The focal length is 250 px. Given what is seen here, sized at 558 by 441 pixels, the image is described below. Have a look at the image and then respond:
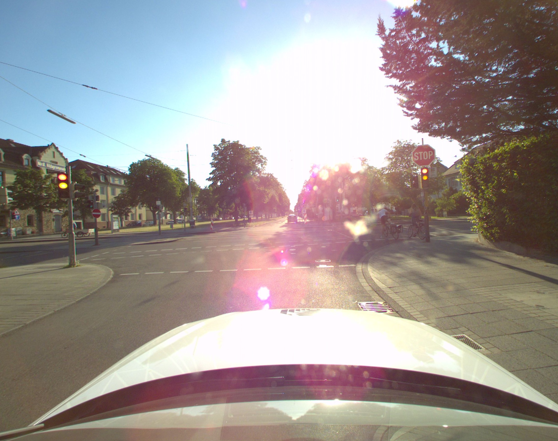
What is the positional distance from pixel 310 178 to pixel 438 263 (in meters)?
42.5

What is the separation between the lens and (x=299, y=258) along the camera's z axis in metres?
8.61

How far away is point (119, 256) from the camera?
1177 cm

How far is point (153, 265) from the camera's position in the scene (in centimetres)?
849

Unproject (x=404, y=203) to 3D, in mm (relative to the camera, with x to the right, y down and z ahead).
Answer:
(29241, -3922, 55173)

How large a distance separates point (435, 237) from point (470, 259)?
5930mm

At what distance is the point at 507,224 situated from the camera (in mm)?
6455

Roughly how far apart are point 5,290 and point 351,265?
26.4 feet

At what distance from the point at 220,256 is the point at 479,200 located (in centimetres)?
937

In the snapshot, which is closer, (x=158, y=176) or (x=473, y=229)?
(x=473, y=229)

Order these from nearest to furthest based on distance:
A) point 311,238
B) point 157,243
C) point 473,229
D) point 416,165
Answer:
point 473,229 < point 416,165 < point 311,238 < point 157,243

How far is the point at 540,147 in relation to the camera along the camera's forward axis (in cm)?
502

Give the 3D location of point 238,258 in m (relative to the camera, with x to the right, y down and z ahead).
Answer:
(-1.43, 1.35, 9.12)

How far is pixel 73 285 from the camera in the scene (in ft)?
20.3

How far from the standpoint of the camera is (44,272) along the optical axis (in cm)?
802

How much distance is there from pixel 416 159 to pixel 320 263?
249 inches

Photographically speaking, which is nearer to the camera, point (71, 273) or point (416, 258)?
point (416, 258)

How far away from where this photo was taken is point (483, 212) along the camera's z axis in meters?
7.41

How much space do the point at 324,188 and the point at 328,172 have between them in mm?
3239

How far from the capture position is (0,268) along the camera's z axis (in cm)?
986

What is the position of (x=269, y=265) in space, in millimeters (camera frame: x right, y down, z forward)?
(-241, 1353, 7549)

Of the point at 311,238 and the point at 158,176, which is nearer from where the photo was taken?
the point at 311,238

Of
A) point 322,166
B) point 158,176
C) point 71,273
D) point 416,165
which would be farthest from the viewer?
point 158,176
